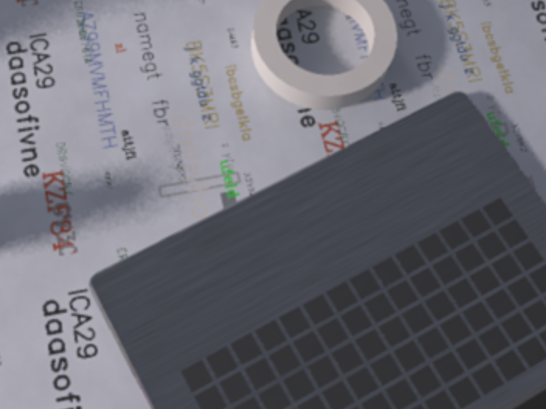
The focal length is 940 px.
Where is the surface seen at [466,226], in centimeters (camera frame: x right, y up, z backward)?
(13.8, -1.6, -68.8)

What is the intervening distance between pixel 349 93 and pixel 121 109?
0.567 ft

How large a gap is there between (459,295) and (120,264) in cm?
23.8

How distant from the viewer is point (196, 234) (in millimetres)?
669

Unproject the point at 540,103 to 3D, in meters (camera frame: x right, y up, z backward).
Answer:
(0.208, 0.079, -0.743)

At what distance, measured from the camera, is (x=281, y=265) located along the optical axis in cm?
66.7

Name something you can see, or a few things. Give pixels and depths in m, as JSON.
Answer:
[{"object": "laptop", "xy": [411, 352], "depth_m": 0.652}]

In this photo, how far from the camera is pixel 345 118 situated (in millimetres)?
724

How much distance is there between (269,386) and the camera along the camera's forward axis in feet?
2.090

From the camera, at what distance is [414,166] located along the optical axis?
702 millimetres

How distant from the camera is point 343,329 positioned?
2.145 feet

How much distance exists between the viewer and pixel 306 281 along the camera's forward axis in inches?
26.15

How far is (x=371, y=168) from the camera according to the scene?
0.698 meters
